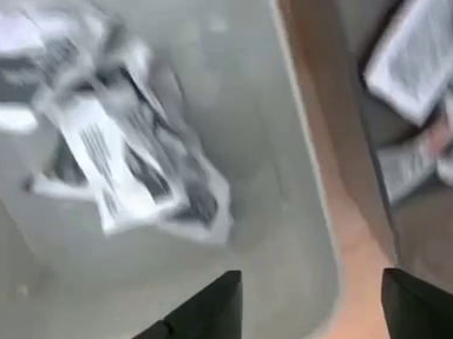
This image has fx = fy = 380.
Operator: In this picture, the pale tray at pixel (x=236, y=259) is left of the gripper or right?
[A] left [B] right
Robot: A
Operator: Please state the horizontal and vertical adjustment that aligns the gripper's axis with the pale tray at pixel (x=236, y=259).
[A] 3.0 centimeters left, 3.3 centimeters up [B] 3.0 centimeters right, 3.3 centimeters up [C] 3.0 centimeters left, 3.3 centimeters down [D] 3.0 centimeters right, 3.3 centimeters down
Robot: C
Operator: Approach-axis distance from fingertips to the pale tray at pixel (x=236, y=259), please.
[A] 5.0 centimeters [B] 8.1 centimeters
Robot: B
